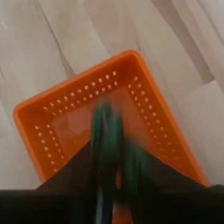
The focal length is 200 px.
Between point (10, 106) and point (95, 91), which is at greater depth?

point (10, 106)

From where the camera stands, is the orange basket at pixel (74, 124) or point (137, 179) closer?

point (137, 179)

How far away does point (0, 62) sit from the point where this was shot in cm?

23.6

